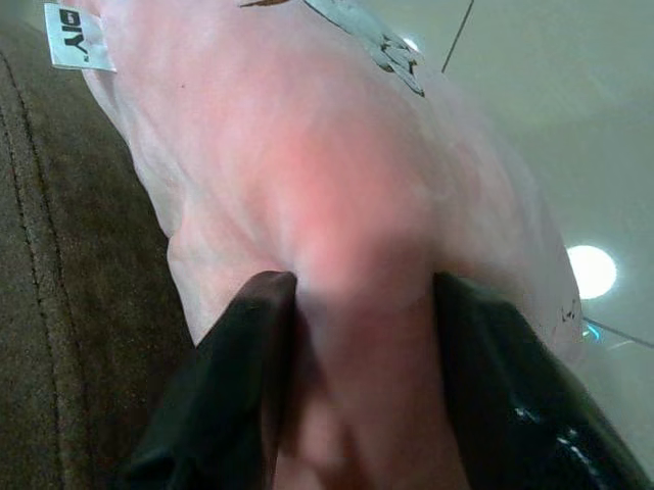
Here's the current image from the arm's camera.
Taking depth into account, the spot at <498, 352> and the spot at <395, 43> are 128 millimeters apart.
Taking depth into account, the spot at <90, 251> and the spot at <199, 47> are 88 millimeters apart.
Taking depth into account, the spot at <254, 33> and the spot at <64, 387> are 120 millimeters apart.
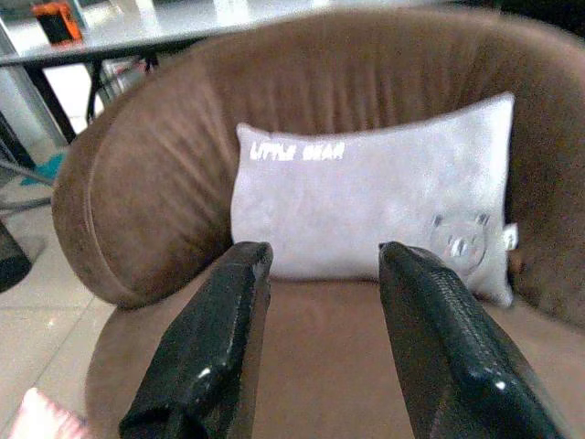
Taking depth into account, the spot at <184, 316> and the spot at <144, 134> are 581 millimeters apart.
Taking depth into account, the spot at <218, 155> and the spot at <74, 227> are 246 millimeters apart.
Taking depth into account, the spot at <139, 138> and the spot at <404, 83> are 424 millimeters apart.
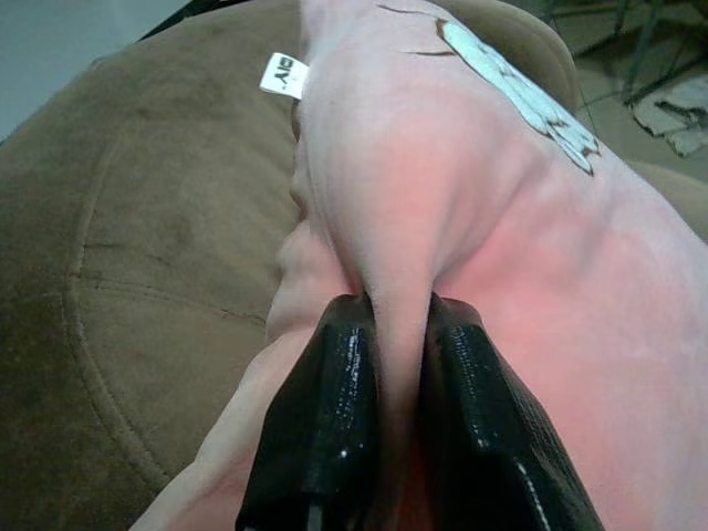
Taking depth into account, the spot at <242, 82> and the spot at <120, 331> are 260 millimeters apart.
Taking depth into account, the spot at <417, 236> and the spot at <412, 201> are 9 millimeters apart.
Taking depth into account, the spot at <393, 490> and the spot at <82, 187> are 321 millimeters apart.
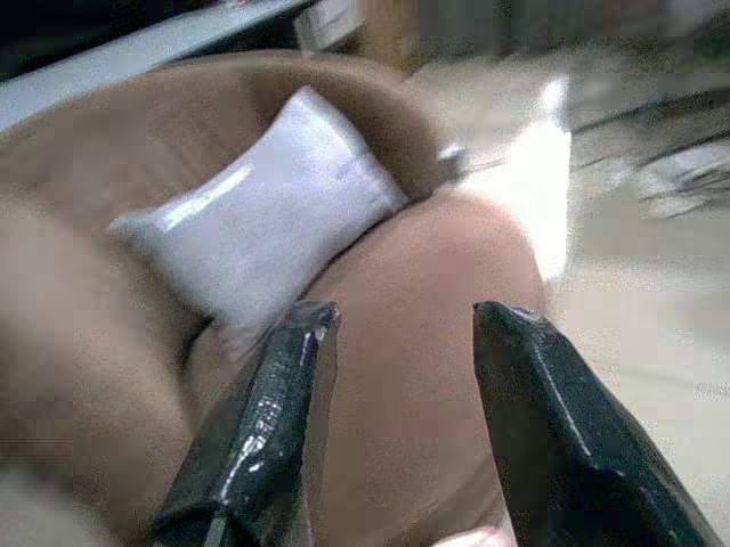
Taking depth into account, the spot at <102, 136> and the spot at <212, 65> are 237 millimeters apart.
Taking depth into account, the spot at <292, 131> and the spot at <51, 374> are 494 millimeters apart.
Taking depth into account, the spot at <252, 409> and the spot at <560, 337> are 52 millimeters apart.
